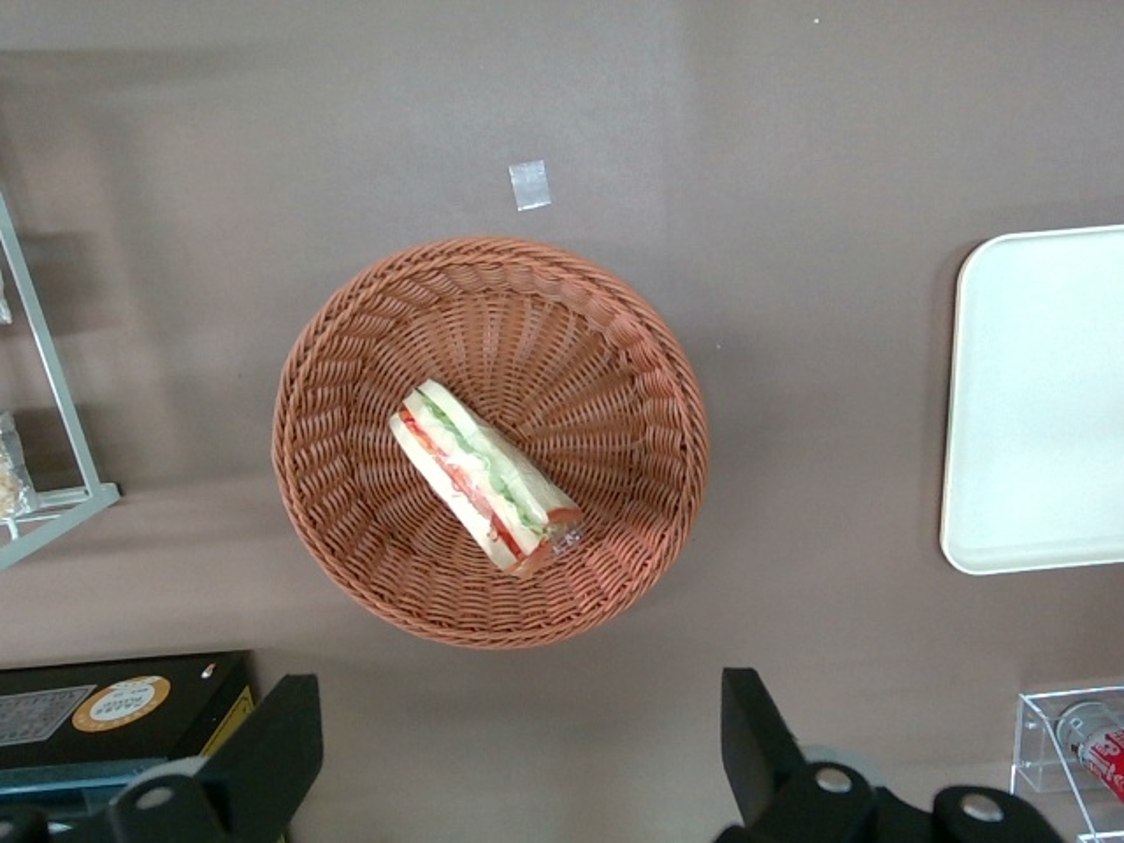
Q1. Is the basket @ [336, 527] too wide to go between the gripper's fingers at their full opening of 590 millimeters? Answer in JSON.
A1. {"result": false}

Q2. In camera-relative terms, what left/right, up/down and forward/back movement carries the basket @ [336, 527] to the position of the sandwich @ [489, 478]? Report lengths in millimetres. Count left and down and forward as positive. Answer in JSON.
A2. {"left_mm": -119, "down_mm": -40, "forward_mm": -68}

